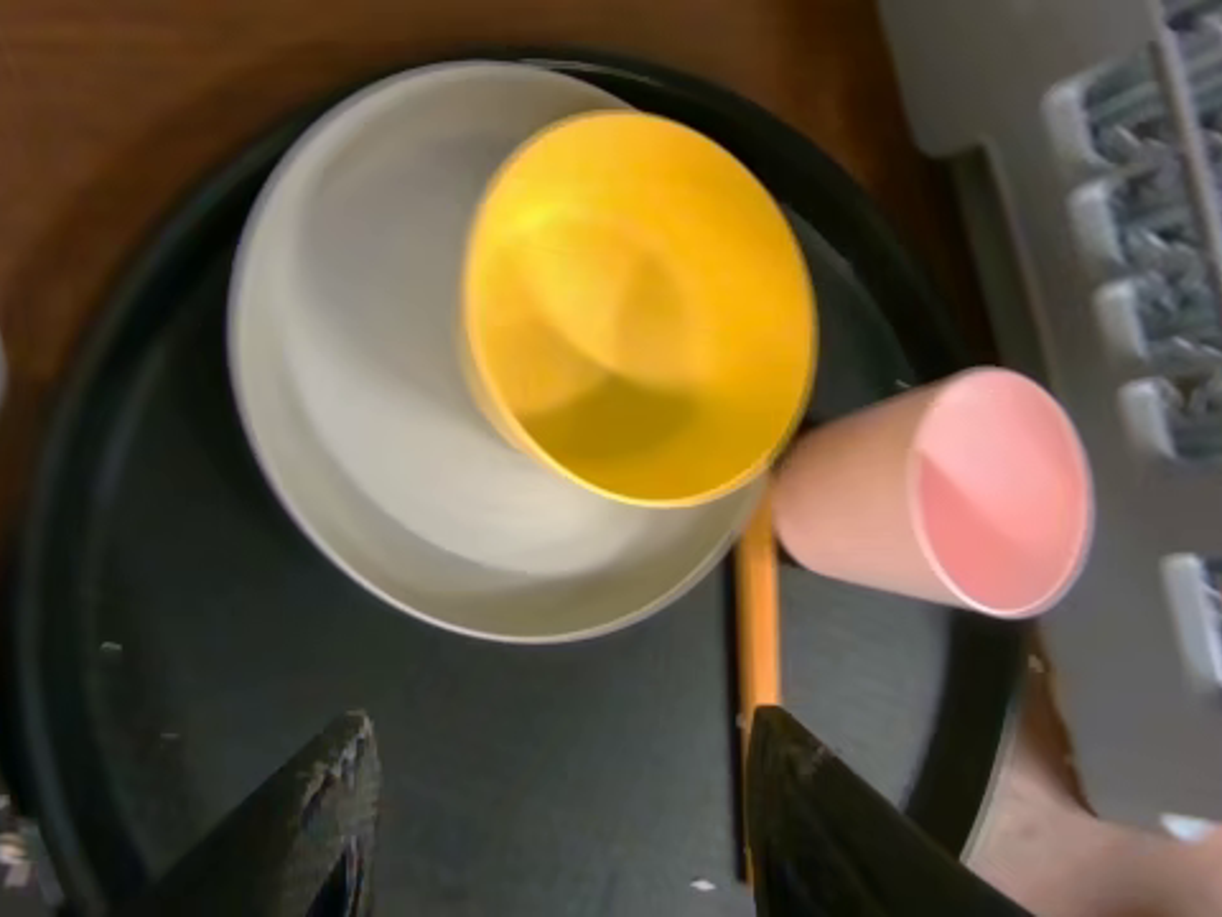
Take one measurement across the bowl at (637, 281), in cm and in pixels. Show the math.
Real size ≈ 12.3 cm
Edge pixels: (640, 113), (640, 503)
Apparent size = 503 - 113 = 390 px
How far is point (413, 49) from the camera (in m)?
0.284
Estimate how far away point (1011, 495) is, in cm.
27.5
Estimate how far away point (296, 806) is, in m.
0.070
